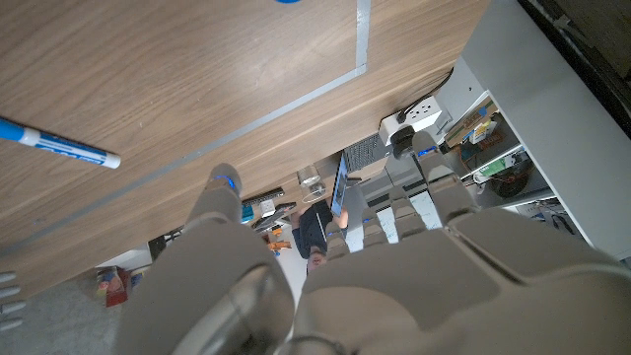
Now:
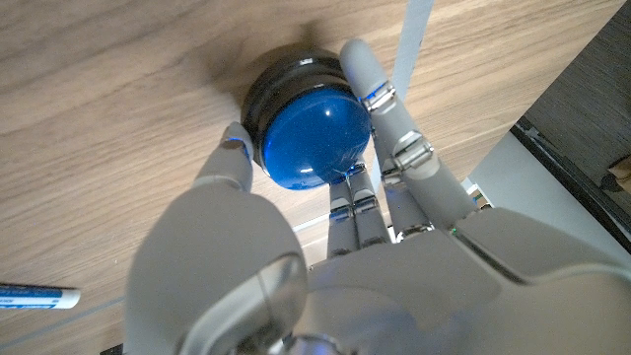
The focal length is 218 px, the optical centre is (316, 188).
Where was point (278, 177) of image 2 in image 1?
out of view
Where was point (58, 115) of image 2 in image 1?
out of view
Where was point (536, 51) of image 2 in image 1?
out of view
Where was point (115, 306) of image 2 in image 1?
[150, 183]
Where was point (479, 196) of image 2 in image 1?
[490, 104]
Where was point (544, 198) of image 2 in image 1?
[560, 100]
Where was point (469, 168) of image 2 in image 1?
[465, 34]
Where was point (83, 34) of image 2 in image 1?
out of view
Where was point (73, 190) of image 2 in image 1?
[90, 21]
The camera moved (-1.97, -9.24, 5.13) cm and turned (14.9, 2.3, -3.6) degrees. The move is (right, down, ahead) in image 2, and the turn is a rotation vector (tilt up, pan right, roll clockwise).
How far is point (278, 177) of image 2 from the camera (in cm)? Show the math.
In image 1: out of view, so can't triangulate
Depth ≈ 13.2 cm
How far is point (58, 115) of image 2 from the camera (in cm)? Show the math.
In image 1: out of view, so can't triangulate
Depth ≈ 11.7 cm
